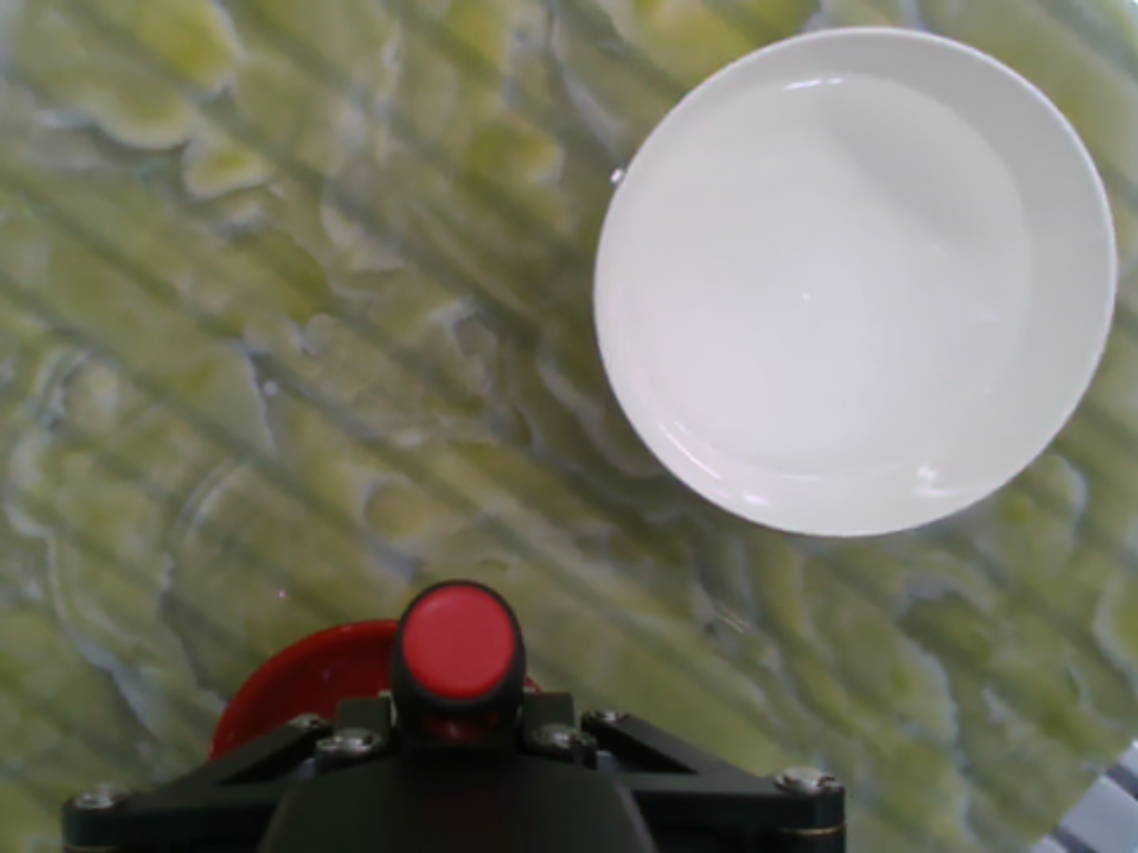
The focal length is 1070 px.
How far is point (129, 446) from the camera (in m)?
0.489
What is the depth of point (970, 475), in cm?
40.1
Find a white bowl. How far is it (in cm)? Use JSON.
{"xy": [857, 259], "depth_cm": 44.0}
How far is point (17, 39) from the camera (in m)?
0.458
